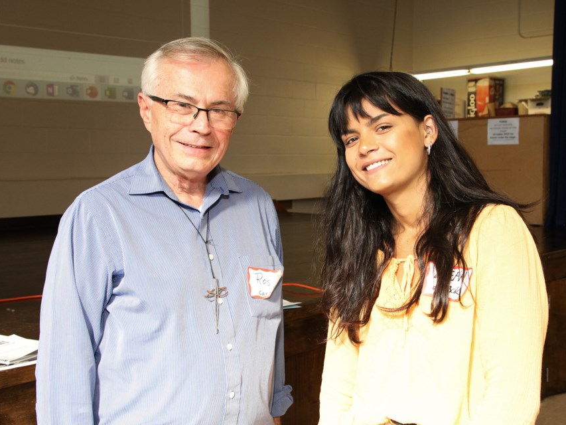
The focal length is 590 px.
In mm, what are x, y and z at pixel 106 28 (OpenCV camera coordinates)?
(-1366, -1421, 4561)

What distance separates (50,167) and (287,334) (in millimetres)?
3082

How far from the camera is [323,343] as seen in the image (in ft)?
7.05

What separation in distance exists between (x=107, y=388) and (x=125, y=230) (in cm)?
30

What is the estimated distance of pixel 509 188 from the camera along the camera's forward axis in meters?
3.80

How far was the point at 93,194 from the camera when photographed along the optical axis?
114 centimetres

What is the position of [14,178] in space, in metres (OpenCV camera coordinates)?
(-1.92, -0.24, 4.23)

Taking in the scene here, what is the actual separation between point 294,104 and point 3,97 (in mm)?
2733

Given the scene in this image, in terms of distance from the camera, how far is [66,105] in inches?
173

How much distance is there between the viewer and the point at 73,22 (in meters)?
4.37

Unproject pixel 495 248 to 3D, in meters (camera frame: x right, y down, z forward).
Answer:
(0.39, 0.07, 1.06)

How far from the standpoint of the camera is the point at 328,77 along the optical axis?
6171mm

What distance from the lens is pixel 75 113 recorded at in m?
4.44

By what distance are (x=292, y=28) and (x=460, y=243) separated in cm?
503

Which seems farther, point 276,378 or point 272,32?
point 272,32

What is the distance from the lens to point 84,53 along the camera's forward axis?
4.42m

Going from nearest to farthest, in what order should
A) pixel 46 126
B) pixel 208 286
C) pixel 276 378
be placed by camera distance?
pixel 208 286
pixel 276 378
pixel 46 126

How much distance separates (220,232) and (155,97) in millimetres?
319

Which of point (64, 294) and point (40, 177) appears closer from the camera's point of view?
point (64, 294)

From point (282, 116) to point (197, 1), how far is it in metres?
1.36

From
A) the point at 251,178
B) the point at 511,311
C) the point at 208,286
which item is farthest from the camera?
the point at 251,178

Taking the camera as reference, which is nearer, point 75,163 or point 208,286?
point 208,286

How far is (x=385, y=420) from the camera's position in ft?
3.77
